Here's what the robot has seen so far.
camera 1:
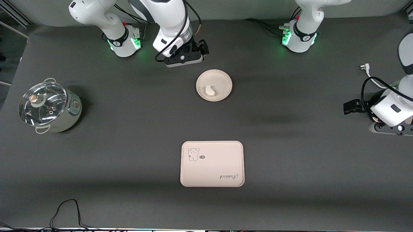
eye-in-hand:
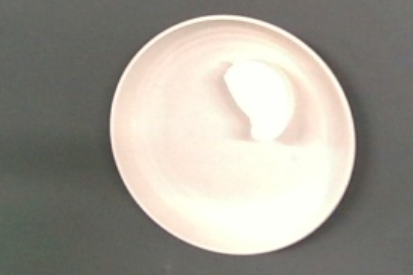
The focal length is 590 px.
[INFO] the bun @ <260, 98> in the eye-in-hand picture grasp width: 4.5 centimetres.
